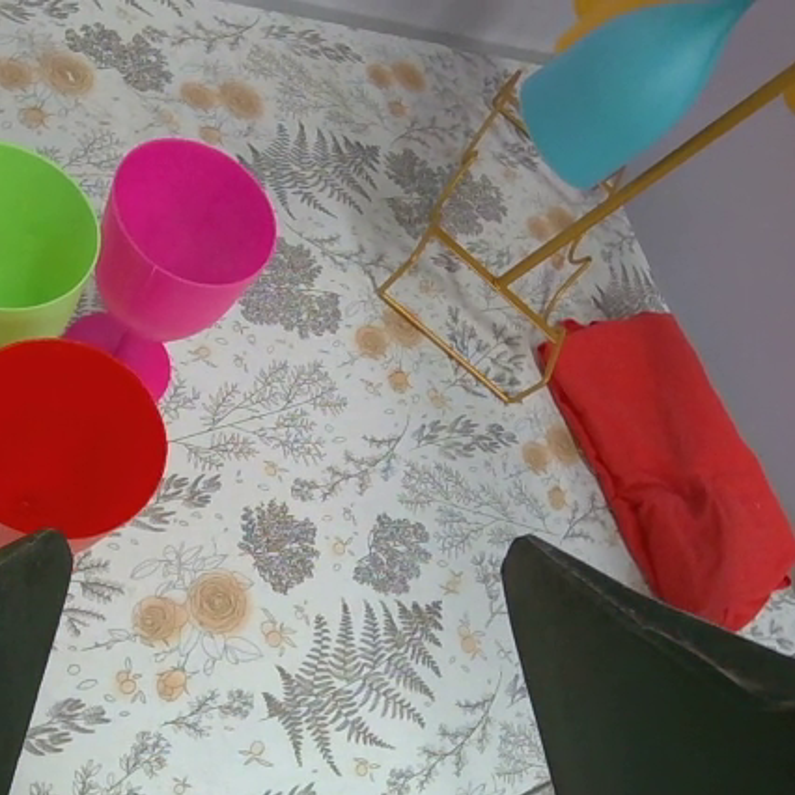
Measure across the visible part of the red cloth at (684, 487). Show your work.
True size: about 30.6 cm
Edge pixels: (602, 323), (750, 618)
Size in pixels = sqrt((750 - 602)^2 + (618 - 323)^2) = 330 px
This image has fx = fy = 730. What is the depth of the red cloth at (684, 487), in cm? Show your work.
Depth = focal length * true size / size in pixels = 730 * 30.6 / 330 = 67.7 cm
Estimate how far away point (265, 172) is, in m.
0.601
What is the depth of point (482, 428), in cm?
60.9
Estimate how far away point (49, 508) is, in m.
0.280
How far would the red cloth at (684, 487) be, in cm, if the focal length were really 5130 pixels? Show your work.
Depth = focal length * true size / size in pixels = 5130 * 30.6 / 330 = 475.7 cm
